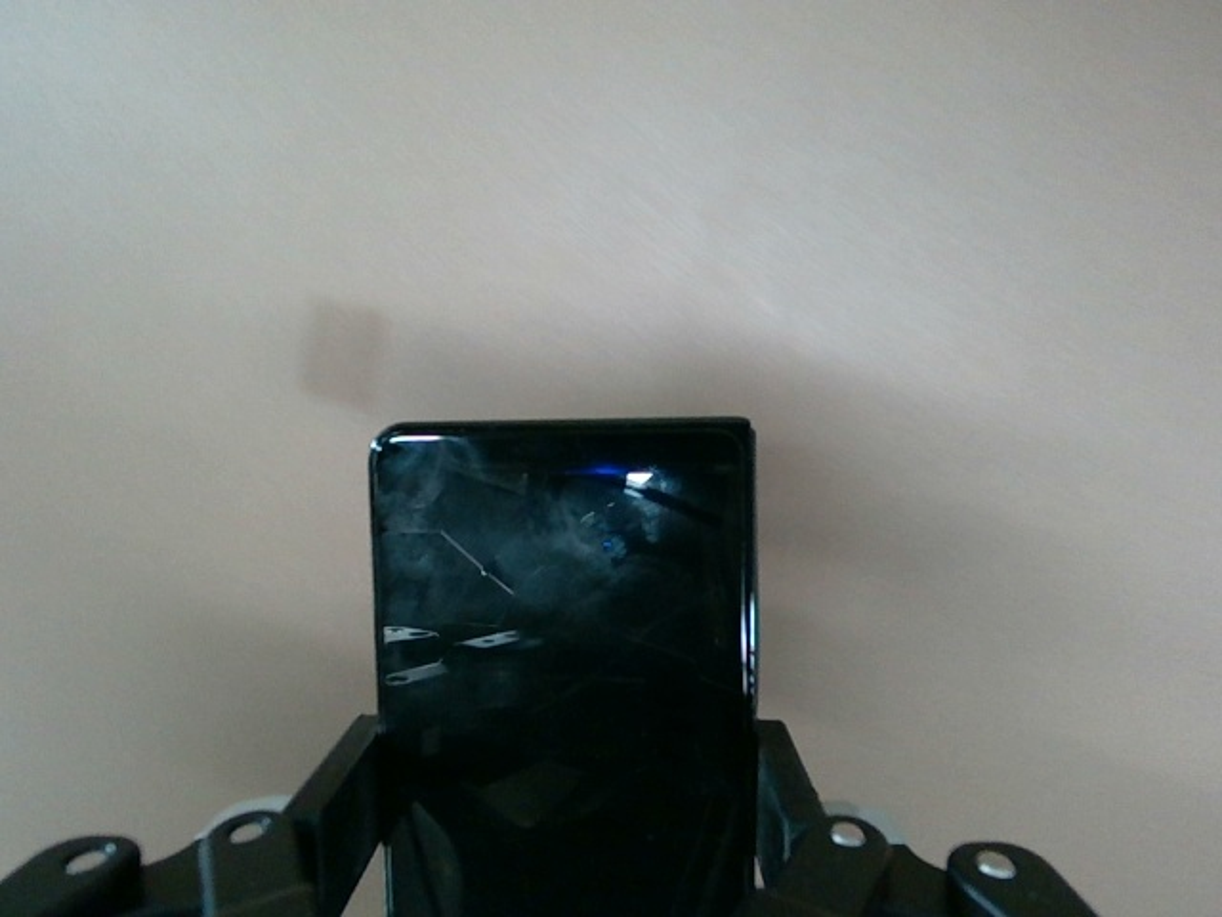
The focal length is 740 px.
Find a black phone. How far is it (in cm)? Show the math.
Location: (566, 562)
Edges: (379, 672), (755, 666)
Span in pixels = sqrt((755 - 379)**2 + (672 - 666)**2) = 376 px
Actual span ~ 6.7 cm
Distance = focal length * actual span / span in pixels = 740 * 6.7 / 376 = 13.2 cm
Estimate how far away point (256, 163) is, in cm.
21.3
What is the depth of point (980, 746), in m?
0.218
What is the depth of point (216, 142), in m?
0.214
